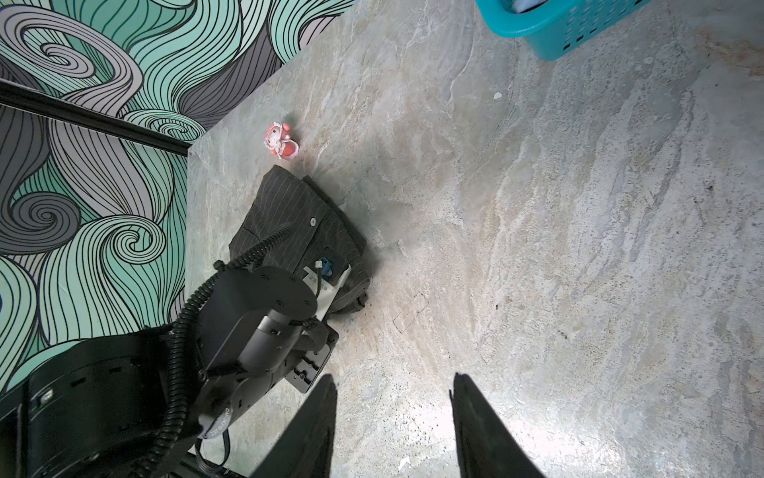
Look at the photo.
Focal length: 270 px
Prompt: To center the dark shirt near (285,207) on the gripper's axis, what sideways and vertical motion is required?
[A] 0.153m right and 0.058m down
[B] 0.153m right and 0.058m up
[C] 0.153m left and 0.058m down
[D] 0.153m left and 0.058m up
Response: [C]

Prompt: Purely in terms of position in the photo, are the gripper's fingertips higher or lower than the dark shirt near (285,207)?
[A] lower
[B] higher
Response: [A]

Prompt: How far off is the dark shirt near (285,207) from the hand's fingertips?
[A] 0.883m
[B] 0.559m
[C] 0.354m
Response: [C]

